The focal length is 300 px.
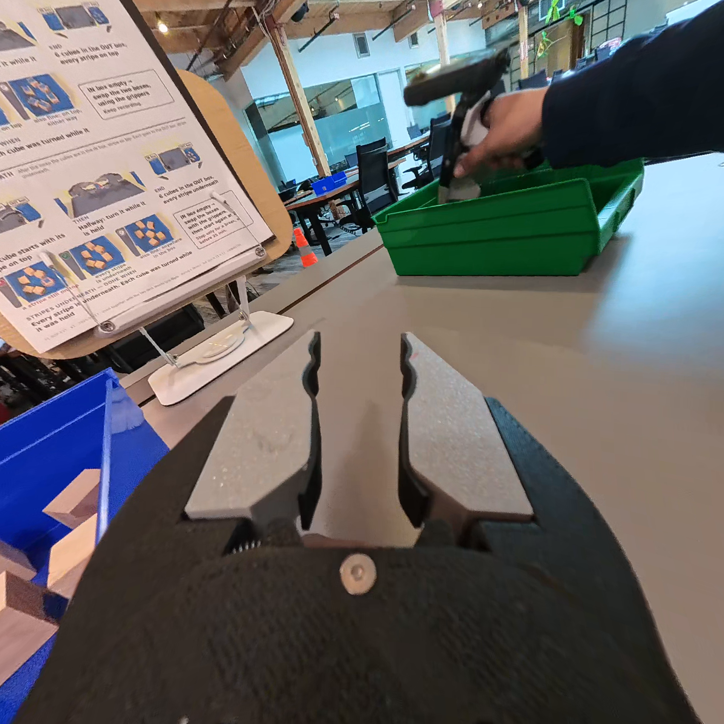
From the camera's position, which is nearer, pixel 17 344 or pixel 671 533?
pixel 671 533

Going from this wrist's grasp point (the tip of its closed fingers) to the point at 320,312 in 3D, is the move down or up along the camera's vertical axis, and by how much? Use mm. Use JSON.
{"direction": "up", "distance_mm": 69}

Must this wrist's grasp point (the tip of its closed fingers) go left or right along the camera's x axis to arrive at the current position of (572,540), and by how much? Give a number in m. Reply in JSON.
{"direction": "right", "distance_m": 0.041}

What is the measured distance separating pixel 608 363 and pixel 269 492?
26.6 cm

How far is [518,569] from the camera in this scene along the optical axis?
0.054 m

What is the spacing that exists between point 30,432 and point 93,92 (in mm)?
353

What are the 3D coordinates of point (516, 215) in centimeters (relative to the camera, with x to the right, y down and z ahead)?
(16.9, -16.0, 33.3)

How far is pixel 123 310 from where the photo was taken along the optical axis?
1.072ft

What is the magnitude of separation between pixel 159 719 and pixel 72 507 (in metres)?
0.288

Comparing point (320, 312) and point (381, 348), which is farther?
point (320, 312)

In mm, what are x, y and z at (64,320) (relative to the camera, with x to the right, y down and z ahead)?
(-298, -41, 304)

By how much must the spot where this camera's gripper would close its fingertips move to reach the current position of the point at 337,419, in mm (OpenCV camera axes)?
(-22, 67, 127)

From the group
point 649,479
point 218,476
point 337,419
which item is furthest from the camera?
point 337,419

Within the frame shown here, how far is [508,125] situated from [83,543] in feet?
1.838

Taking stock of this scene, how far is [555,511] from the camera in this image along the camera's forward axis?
0.207ft

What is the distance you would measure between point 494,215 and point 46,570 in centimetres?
53.4

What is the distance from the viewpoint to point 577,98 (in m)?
0.303

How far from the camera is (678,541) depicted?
139 mm

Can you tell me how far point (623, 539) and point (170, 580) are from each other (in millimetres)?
190

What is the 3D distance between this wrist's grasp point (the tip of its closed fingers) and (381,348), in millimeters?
202

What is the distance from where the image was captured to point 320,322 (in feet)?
1.542

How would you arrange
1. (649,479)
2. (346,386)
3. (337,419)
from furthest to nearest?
(346,386), (337,419), (649,479)

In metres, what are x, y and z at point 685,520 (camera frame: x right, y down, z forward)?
(0.153, 0.075, 0.144)

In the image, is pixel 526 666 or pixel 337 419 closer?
pixel 526 666

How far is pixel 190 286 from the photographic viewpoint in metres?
0.357

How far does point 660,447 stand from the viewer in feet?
0.565

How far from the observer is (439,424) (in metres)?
0.084
